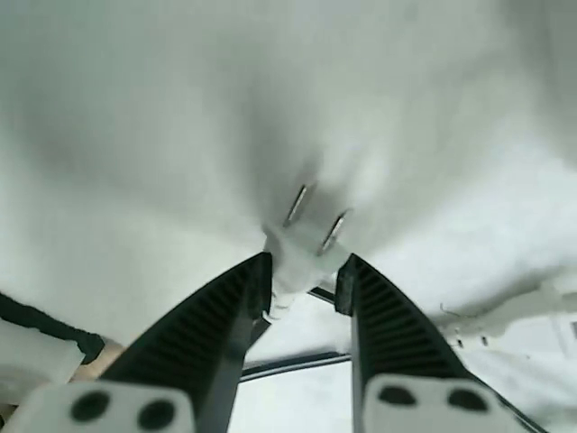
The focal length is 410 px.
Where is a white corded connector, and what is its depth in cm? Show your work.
Position in the image: (307, 253)
Opposite edges: (265, 227), (324, 280)
Apparent span = √((324 − 265)² + (280 − 227)²) = 79 px
Physical span ≈ 2.5 cm
Depth = focal length × physical span ÷ apparent span = 410 × 2.5 ÷ 79 = 13.0 cm
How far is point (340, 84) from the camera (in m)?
0.101
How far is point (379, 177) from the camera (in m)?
0.113
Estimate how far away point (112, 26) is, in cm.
10.2
